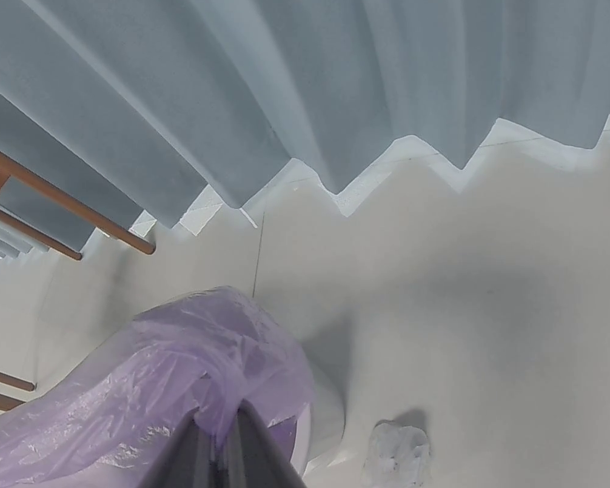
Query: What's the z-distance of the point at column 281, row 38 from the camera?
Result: around 0.310 meters
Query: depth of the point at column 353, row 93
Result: around 0.427 meters
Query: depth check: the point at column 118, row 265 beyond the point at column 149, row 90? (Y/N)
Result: Y
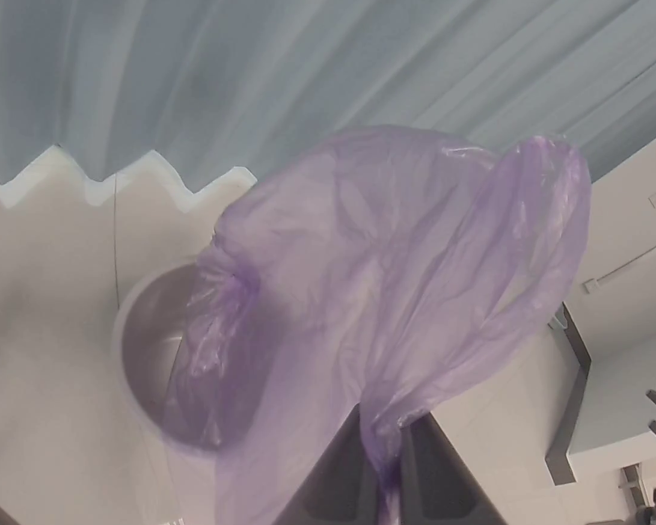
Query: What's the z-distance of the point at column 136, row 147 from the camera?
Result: around 0.547 meters
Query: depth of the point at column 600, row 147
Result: around 0.983 meters
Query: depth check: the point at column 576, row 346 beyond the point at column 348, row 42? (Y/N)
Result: Y
